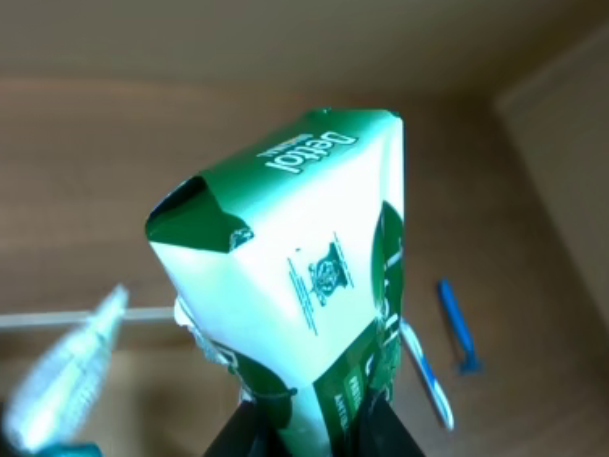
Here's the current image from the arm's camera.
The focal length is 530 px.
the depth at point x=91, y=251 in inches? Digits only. 18.2
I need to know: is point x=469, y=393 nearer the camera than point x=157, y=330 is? No.
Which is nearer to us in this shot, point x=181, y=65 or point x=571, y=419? point x=181, y=65
